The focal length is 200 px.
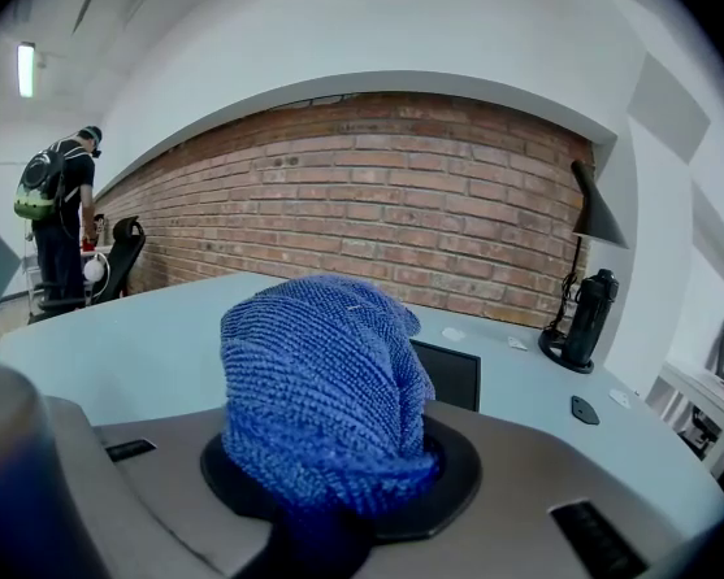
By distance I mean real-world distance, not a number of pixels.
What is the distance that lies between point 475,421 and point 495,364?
0.33 m

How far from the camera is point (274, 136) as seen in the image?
0.61 m

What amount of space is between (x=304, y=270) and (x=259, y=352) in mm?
651

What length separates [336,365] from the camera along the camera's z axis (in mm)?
62

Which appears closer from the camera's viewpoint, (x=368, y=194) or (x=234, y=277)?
(x=368, y=194)

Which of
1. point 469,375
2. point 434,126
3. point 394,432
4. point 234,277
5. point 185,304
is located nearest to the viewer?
point 394,432

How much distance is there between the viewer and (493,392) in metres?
0.24

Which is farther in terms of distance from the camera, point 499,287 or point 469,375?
point 499,287

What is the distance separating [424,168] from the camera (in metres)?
0.53

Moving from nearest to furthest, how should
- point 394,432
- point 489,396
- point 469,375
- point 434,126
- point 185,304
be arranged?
point 394,432 → point 469,375 → point 489,396 → point 185,304 → point 434,126

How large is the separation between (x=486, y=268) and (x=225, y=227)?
102.9 cm

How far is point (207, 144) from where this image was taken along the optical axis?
2.257 feet

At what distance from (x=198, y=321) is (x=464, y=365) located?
0.42m

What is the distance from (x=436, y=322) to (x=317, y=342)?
47.1cm

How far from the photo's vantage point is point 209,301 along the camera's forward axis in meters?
0.40

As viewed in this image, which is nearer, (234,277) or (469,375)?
(469,375)

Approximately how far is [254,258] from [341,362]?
2.647 ft

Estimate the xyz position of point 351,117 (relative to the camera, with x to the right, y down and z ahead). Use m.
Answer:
(-0.025, -0.581, 0.535)

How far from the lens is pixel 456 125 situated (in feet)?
1.56

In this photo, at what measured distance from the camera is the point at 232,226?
729mm

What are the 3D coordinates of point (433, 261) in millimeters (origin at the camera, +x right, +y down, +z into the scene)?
(217, -84, 579)

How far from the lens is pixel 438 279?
58.6 cm

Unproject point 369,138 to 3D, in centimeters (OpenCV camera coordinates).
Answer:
(3.3, -48.8, 54.1)
